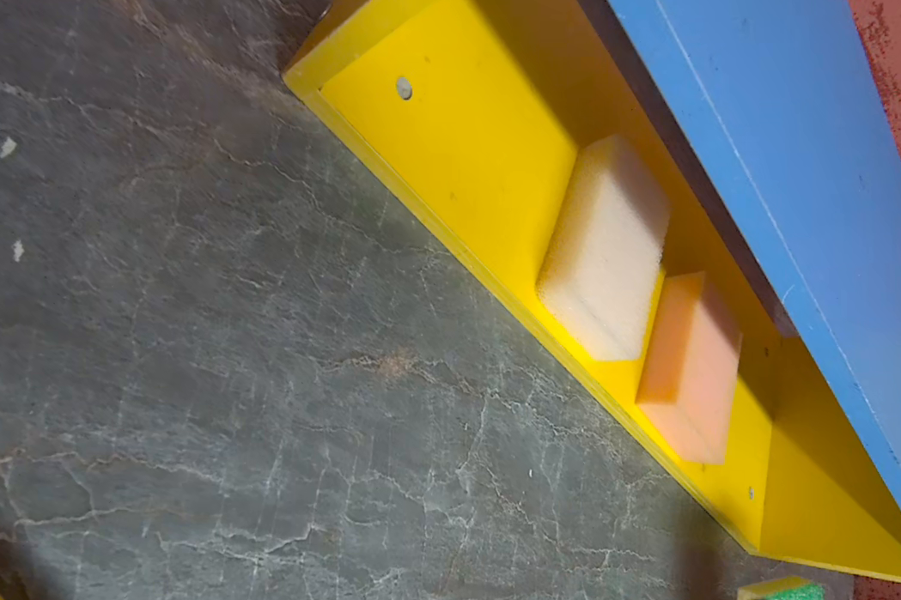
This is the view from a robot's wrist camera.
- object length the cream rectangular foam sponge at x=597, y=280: 12.0cm
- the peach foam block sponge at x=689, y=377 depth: 37.0cm
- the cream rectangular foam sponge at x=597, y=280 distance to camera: 31.3cm
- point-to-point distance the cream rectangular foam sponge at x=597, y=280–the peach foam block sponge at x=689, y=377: 10.8cm
